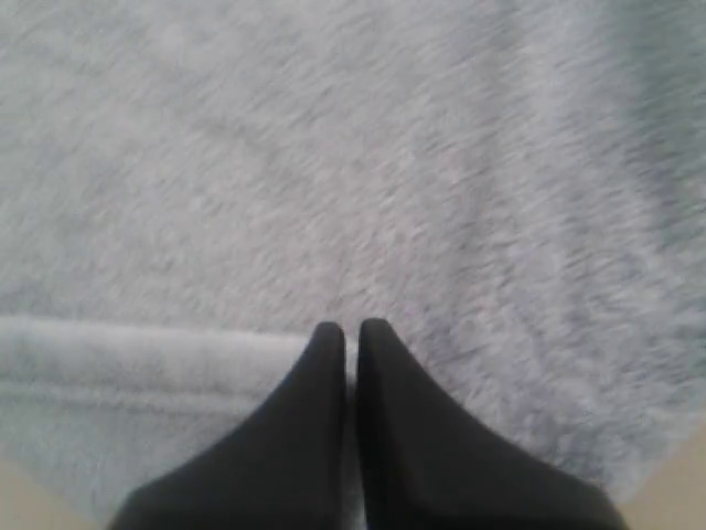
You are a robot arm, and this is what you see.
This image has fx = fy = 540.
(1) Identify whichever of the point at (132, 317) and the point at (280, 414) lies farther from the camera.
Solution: the point at (132, 317)
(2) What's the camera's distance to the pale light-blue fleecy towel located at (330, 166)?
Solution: about 14.4 cm
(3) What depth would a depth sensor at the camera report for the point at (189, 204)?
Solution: about 15.2 cm
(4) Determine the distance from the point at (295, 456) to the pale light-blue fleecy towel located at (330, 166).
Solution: about 9.1 cm
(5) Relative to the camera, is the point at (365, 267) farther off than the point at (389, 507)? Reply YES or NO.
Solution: YES
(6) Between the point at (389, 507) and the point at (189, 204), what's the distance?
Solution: about 10.9 cm
